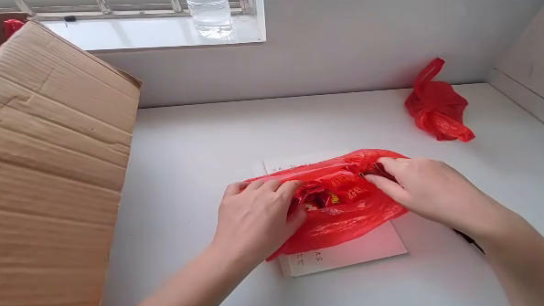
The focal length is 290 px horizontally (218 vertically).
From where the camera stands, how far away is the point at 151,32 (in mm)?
592

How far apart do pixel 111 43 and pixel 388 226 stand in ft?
2.260

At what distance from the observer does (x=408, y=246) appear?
1.211 feet

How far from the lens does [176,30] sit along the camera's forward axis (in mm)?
586

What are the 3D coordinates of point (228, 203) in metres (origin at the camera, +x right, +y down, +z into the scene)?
(-0.046, 0.074, 0.335)

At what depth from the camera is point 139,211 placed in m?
0.568

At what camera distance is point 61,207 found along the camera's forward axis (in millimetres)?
265

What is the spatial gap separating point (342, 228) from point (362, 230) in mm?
23

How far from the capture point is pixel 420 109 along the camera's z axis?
514 millimetres

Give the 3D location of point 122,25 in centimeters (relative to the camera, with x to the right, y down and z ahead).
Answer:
(-29.2, -33.3, 56.7)

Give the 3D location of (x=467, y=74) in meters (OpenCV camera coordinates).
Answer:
(0.460, -0.245, 0.619)

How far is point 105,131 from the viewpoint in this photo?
1.133 feet

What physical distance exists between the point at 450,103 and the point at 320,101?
26.5cm

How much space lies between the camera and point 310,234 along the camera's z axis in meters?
0.338

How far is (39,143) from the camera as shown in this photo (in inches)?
10.75

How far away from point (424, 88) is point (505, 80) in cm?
23.0
